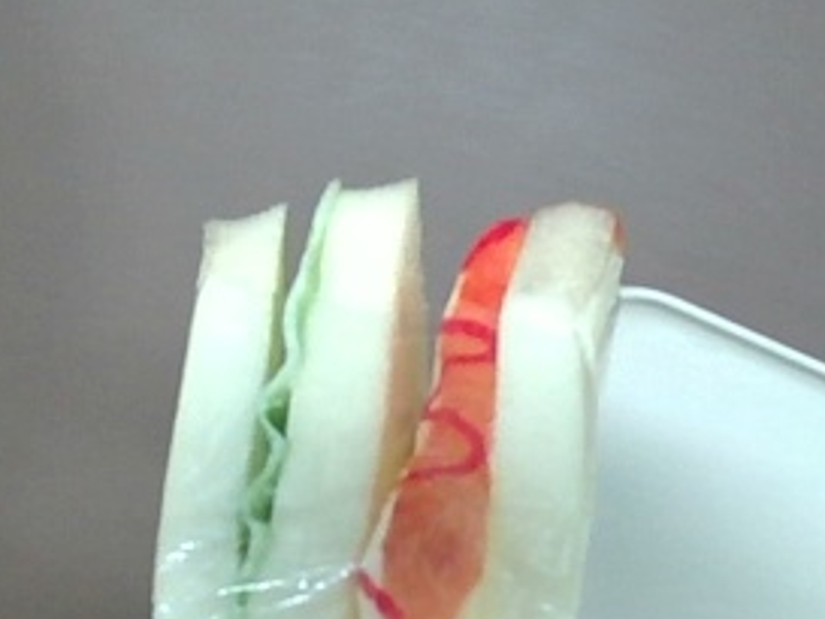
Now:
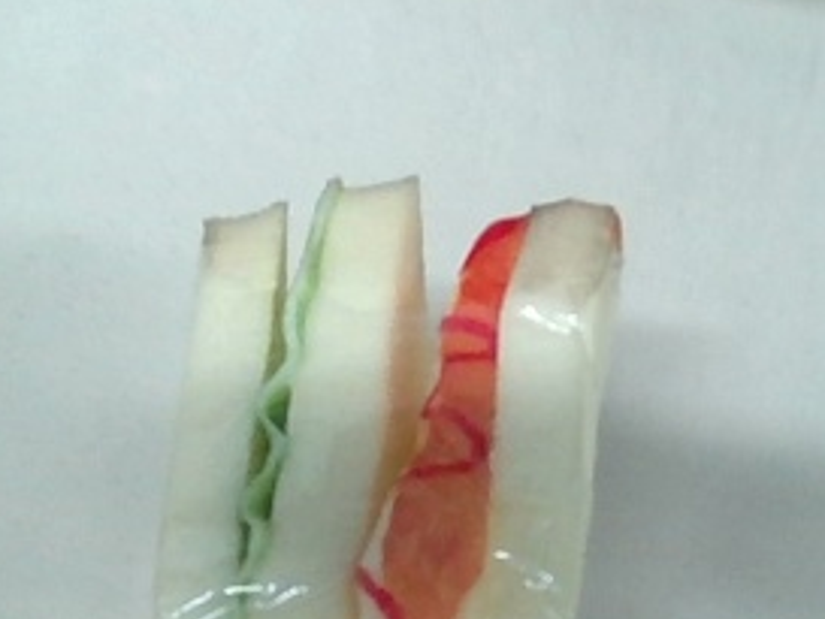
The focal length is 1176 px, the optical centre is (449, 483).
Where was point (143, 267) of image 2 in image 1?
[759, 585]
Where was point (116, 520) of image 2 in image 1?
out of view
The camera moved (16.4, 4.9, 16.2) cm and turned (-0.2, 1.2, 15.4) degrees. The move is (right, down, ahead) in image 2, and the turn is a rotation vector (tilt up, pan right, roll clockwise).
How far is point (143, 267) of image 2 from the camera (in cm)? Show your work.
Match in image 1: (759, 585)
Lens distortion: small
With the camera's turn undone = (759, 585) rotated by (0.2, -1.2, -15.4) degrees = (748, 498)
Shift in x = 748 - 143 = 605 px
Pixels from centre = 748 - 449 = 299 px
Depth = (focal length × move right - pixels from centre × move ahead) / shift = (1176 × 16.4 - 299 × 16.2) / 605 = (19286.4 - 4843.8) / 605 = 14442.6 / 605 = 23.9 cm
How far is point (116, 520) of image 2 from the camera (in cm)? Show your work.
Match in image 1: out of view, so can't triangulate
Depth by eye ≈ 24.7 cm
